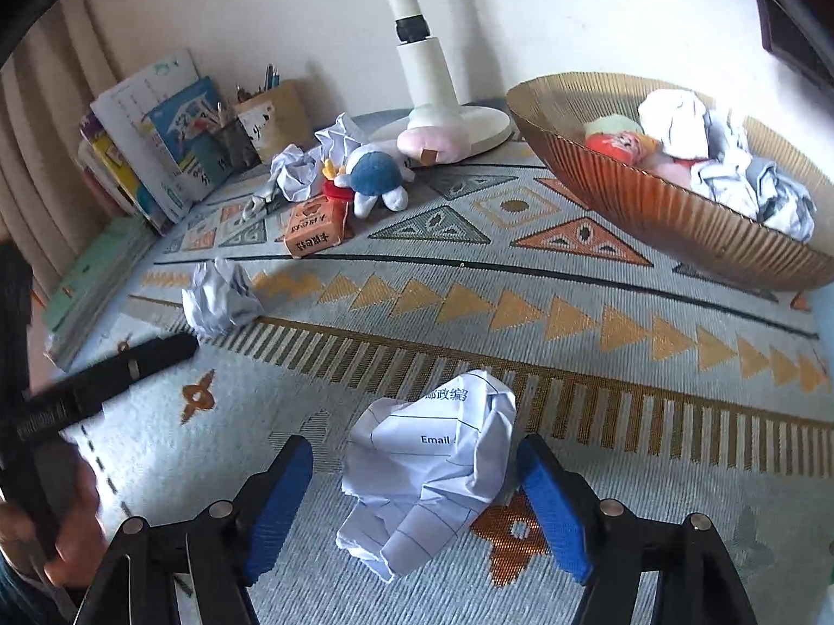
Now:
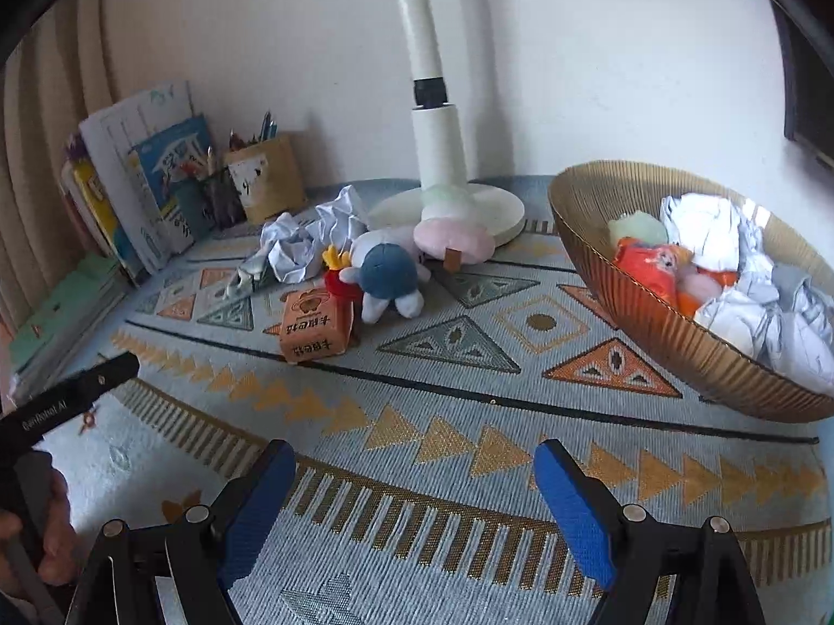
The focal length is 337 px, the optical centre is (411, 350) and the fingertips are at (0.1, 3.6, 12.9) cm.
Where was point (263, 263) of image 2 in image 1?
[273, 187]
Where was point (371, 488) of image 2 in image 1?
[352, 339]
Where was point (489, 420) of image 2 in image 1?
[457, 279]
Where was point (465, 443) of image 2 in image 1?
[434, 297]
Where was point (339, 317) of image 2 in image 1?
[335, 214]
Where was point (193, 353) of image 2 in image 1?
[214, 269]
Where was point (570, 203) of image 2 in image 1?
[542, 106]
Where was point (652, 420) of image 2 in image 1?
[618, 282]
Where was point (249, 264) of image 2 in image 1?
[261, 190]
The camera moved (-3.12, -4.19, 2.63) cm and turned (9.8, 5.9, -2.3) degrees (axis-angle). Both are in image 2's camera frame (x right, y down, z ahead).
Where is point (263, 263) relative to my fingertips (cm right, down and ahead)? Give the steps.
Same point in image 1: (273, 187)
Lens distortion: too large to triangulate
Estimated depth ≈ 26.2 cm
Right of the camera ≈ -12.7 cm
Down from the camera ≈ -7.5 cm
From the fingertips = (right, down, depth) - fingertips = (-12.7, -7.5, 26.2) - (0.1, 3.6, 12.9) = (-12.8, -11.1, 13.3) cm
Between the fingers? no
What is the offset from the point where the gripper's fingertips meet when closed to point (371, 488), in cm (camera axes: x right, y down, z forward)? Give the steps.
Same point in image 1: (352, 339)
Lens distortion: too large to triangulate
Estimated depth ≈ 14.7 cm
Right of the camera ≈ -1.8 cm
Down from the camera ≈ 6.4 cm
From the fingertips = (right, down, depth) - fingertips = (-1.8, 6.4, 14.7) - (0.1, 3.6, 12.9) = (-1.9, 2.8, 1.8) cm
Between the fingers? no
